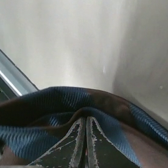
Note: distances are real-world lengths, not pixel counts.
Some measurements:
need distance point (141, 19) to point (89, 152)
~65 mm.
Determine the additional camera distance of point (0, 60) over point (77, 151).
~197 mm.
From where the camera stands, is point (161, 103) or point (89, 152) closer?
Point (89, 152).
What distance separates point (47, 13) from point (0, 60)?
~140 mm.
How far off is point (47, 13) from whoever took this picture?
~171 mm.
